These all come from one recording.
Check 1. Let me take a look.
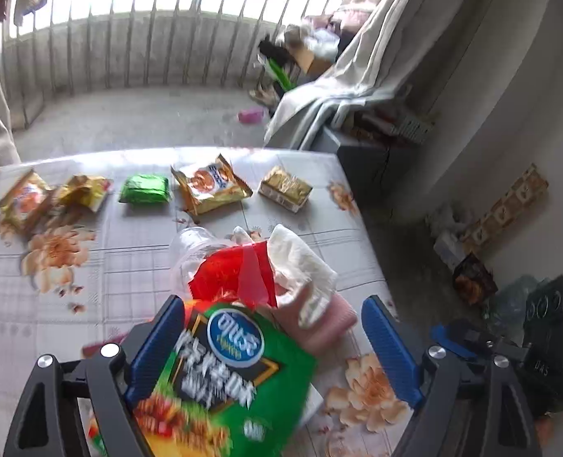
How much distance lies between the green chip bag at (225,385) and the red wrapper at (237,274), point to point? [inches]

~4.5 inches

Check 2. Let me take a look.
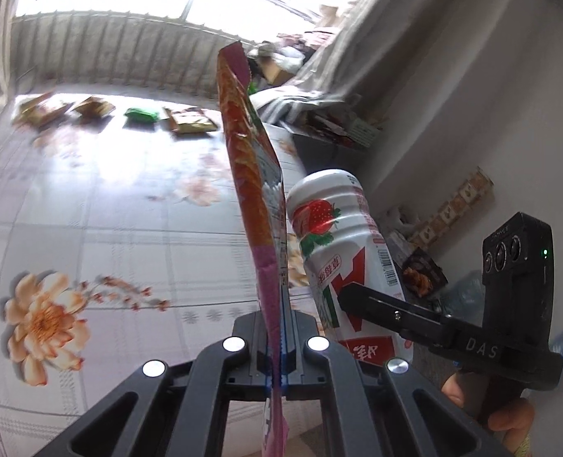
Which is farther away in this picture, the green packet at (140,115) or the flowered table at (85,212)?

It's the green packet.

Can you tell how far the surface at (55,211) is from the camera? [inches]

Roughly 8.5 inches from the viewpoint.

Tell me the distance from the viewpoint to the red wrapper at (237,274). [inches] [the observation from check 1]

About 10.2 inches.

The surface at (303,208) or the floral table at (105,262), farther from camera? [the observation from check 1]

Looks like the surface at (303,208).

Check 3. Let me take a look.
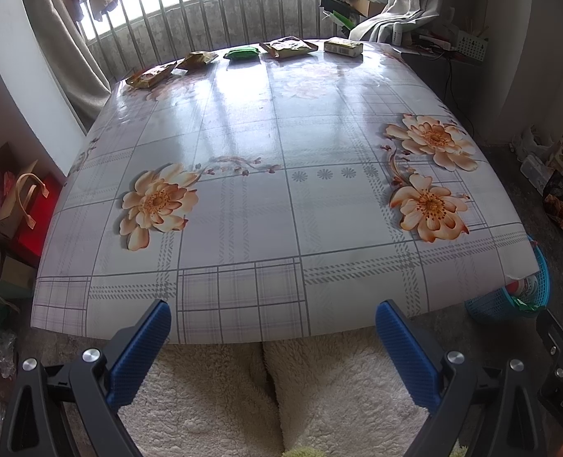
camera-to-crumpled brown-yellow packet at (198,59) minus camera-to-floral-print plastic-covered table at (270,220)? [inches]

About 8.5 inches further away.

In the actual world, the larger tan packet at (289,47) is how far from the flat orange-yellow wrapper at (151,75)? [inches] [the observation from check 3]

Somewhere around 12.6 inches.

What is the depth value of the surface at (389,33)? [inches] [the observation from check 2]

Roughly 32.3 inches from the viewpoint.

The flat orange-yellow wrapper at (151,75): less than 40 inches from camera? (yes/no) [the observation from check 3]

Yes.

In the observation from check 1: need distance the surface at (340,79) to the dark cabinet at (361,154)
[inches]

My estimate is 15.0 inches.

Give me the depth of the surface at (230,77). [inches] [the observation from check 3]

The camera is 16.3 inches from the surface at (230,77).

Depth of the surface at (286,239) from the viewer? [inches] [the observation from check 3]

Approximately 8.6 inches.

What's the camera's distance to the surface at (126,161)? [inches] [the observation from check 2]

About 13.0 inches.

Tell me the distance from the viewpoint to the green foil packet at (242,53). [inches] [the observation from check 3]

It's roughly 17.9 inches from the lens.

